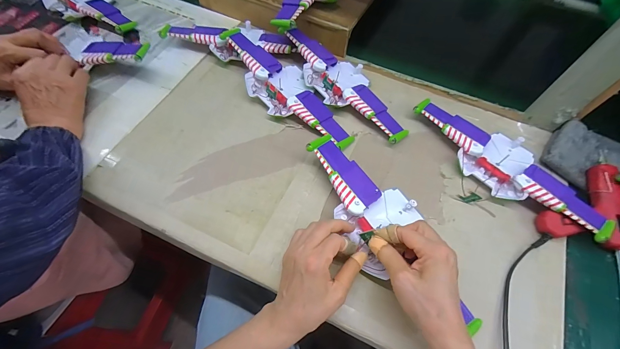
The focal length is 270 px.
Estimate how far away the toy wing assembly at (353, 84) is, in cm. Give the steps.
Edge pixels: (286, 30), (407, 134)
True size ~ 28.0 cm
Size in pixels = sqrt((407 - 286)**2 + (134 - 30)**2) = 160 px
Depth = focal length * true size / size in pixels = 270 * 28.0 / 160 = 47.2 cm
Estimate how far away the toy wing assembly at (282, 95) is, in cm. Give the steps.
Edge pixels: (232, 29), (353, 140)
True size ~ 28.2 cm
Size in pixels = sqrt((353 - 232)**2 + (140 - 29)**2) = 164 px
Depth = focal length * true size / size in pixels = 270 * 28.2 / 164 = 46.4 cm
